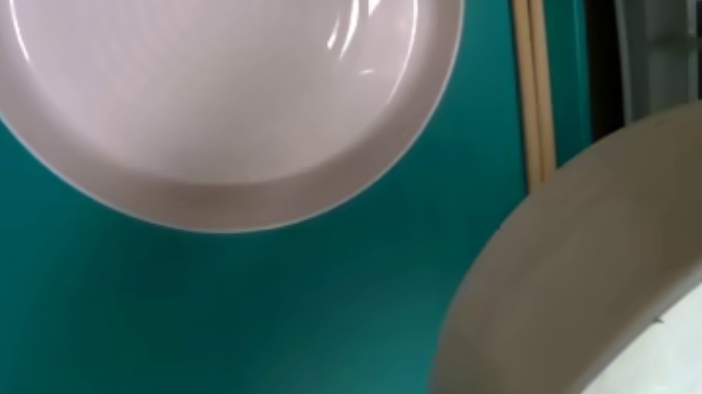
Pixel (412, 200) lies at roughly 11.3in from the camera.
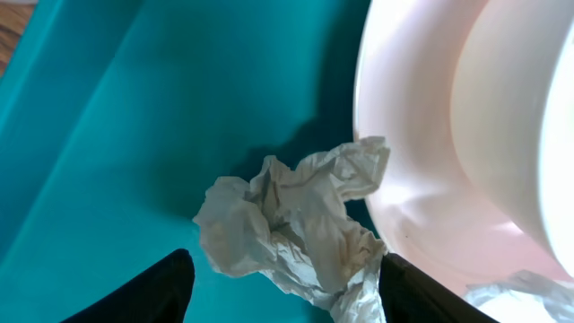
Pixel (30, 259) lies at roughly 4.1in from the camera.
